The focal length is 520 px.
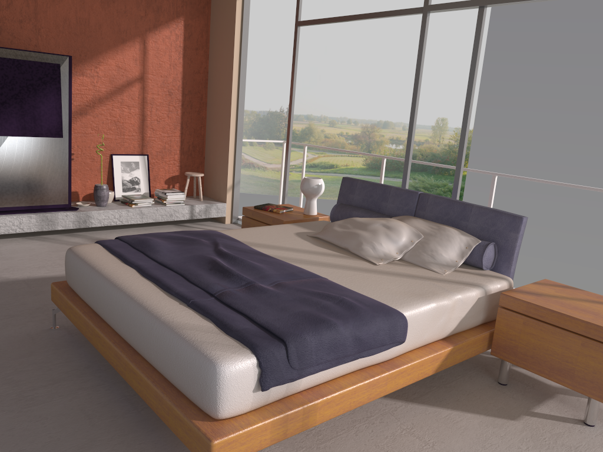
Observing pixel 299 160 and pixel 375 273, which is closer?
pixel 375 273

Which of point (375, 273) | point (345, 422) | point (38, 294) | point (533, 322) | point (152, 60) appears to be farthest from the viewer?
point (152, 60)

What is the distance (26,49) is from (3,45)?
22 cm

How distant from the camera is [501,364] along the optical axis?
3.09 metres

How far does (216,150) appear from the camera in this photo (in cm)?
674

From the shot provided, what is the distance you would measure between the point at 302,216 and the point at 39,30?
340 cm

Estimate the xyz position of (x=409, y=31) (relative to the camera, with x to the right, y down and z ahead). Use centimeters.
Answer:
(462, -832, 2232)

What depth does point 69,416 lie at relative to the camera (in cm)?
246

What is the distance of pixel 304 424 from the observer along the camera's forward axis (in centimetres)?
218

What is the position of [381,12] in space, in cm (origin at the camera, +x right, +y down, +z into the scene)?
(72, -192, 470)

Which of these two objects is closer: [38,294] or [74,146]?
[38,294]

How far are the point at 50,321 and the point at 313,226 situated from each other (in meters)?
2.06

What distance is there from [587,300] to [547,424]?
75 cm

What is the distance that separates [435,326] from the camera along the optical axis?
2.80 metres

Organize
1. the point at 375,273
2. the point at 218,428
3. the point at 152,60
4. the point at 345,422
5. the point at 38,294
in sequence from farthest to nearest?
1. the point at 152,60
2. the point at 38,294
3. the point at 375,273
4. the point at 345,422
5. the point at 218,428

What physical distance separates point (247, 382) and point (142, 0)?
212 inches

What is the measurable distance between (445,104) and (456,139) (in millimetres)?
1622

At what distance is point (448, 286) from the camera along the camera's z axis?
9.90 feet

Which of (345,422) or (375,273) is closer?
(345,422)

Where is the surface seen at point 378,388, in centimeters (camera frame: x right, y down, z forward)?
(36, 77, 247)

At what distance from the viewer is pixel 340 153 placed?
23.4 m

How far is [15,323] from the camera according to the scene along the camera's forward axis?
3390 millimetres

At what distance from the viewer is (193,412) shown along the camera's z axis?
2046mm
